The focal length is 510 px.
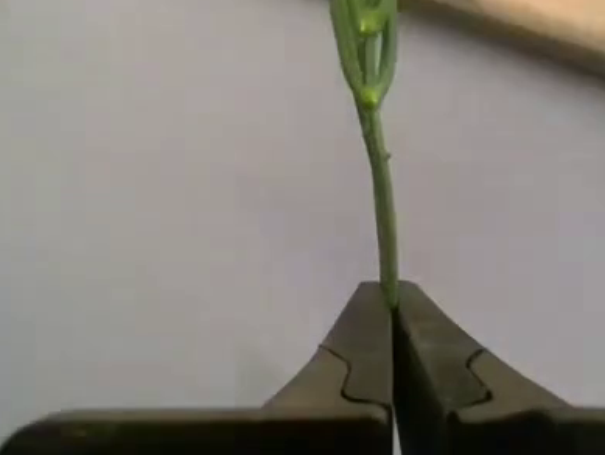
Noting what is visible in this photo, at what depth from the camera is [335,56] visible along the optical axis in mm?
356

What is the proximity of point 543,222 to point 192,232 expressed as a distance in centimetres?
20.4

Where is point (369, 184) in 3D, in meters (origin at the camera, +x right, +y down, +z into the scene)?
(0.041, -0.026, 0.302)

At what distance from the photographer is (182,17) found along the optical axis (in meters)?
0.39

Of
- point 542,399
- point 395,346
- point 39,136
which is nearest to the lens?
point 542,399

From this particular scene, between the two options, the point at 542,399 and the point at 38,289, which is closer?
the point at 542,399

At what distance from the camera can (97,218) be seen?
0.32m

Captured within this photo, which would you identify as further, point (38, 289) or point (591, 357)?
point (38, 289)

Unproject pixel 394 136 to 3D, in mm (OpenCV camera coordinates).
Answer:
(59, -58, 317)

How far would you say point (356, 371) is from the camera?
66mm

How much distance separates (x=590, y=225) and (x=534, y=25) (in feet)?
0.48

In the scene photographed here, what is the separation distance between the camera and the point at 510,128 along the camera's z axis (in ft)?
1.01

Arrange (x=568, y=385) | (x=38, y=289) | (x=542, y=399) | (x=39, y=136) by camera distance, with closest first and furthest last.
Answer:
(x=542, y=399), (x=568, y=385), (x=38, y=289), (x=39, y=136)

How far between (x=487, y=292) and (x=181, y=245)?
0.575ft

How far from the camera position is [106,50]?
384mm

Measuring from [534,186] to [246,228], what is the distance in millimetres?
173

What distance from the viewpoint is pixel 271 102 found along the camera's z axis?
343 mm

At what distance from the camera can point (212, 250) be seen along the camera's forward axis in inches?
11.64

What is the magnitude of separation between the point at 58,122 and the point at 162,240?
0.13 m

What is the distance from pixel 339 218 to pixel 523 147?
12.4cm

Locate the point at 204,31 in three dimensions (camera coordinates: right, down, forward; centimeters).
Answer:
(-7.3, -14.7, 38.2)

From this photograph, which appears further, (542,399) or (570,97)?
(570,97)

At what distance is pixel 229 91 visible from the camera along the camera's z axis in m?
0.35
